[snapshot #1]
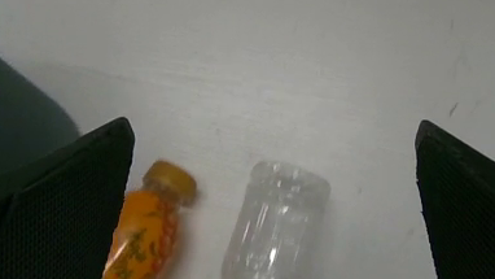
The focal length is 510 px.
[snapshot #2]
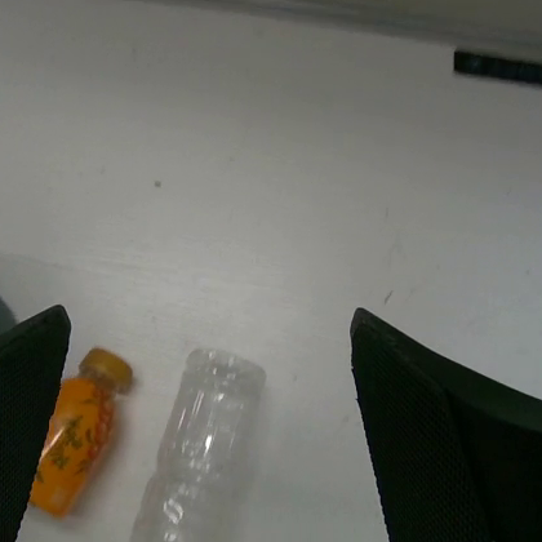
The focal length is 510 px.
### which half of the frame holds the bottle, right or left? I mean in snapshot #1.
left

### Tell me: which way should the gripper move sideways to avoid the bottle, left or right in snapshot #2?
right

